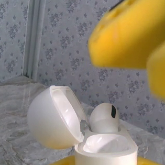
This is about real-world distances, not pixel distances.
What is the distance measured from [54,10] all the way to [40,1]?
0.189ft

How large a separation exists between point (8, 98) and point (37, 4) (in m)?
0.346

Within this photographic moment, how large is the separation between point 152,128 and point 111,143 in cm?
67.9

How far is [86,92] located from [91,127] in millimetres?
698

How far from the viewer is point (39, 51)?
823mm

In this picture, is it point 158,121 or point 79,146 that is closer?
point 79,146

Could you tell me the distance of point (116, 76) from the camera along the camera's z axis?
70.3 centimetres

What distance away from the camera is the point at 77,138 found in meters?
0.069

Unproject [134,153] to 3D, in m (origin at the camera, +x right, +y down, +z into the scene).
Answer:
(0.016, 0.021, 0.059)

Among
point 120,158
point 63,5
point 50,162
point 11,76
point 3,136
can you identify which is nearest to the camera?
point 120,158

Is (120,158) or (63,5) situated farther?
(63,5)

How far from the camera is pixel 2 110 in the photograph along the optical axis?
1.908 ft

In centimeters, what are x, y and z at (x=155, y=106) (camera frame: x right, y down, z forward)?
(24.5, 8.0, 66.5)

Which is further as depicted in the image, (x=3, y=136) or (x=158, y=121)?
(x=158, y=121)

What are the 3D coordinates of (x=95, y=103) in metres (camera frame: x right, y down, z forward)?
(0.050, 0.079, 0.769)

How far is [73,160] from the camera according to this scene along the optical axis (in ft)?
0.258

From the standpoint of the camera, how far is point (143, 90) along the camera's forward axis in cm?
66.9

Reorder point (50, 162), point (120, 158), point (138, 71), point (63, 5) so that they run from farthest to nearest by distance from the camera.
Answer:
point (63, 5), point (138, 71), point (50, 162), point (120, 158)

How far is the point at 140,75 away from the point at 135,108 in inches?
4.64

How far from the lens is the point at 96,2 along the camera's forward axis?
667mm

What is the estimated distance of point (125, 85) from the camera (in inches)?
27.34

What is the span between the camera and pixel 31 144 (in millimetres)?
482
